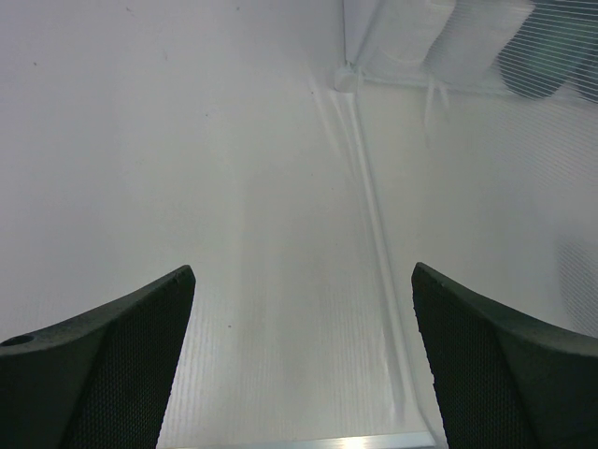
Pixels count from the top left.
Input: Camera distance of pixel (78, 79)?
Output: 40.2 cm.
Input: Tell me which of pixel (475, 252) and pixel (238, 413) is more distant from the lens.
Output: Pixel (475, 252).
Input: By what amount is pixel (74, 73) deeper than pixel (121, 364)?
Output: 31.2 cm.
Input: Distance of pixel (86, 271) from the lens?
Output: 35.5 cm.
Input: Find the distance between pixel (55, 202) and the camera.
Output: 36.6 cm.
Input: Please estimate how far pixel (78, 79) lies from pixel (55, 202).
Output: 14.3 cm.
